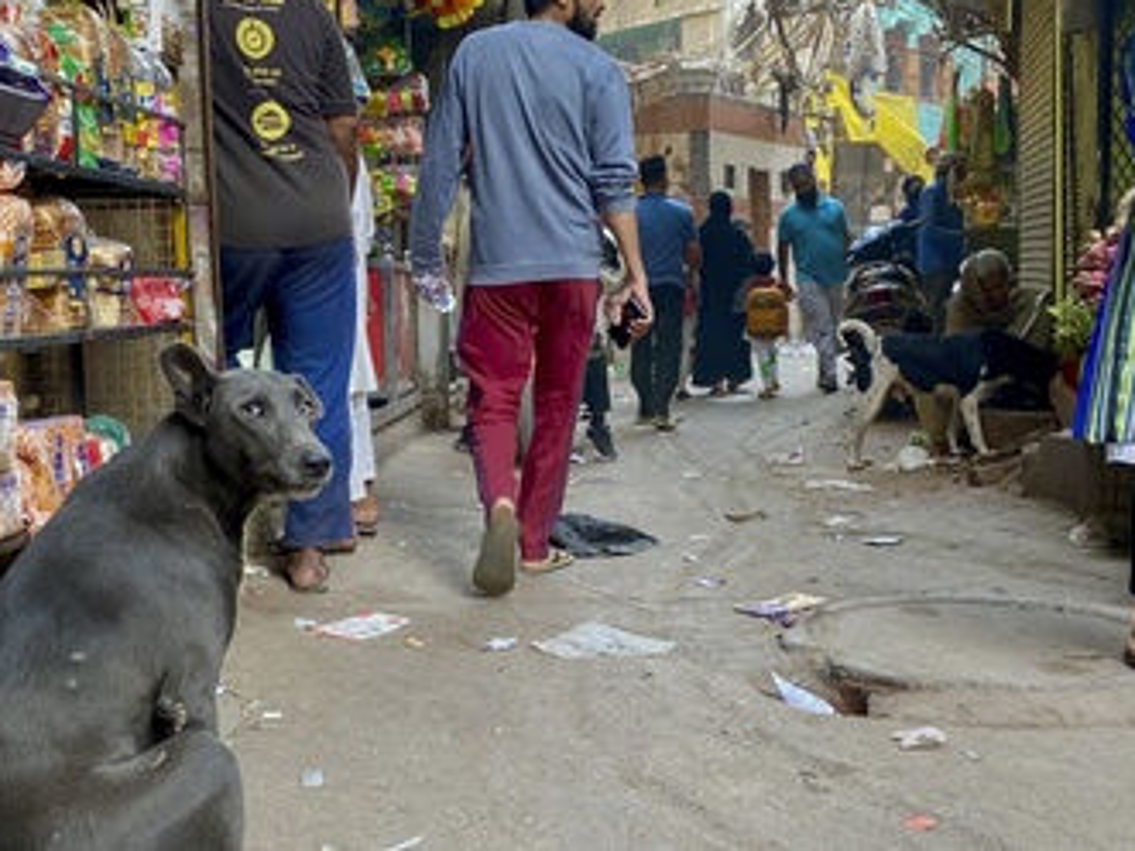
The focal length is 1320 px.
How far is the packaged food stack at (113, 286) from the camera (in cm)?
364.1
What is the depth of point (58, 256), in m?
3.312
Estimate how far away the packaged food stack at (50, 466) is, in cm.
328.7
